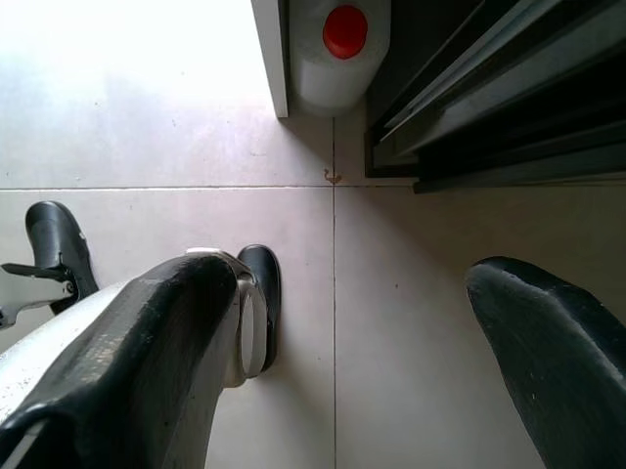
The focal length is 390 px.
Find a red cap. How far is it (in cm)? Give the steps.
Position in the image: (336, 44)
Edges: (323, 26), (366, 37)
Apparent span = sqrt((366 - 323)^2 + (37 - 26)^2) = 44 px
Actual span: about 4.4 cm
Depth = focal length * actual span / apparent span = 390 * 4.4 / 44 = 39.0 cm
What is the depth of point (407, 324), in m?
0.628
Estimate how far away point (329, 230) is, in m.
0.613
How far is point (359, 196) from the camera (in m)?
0.609
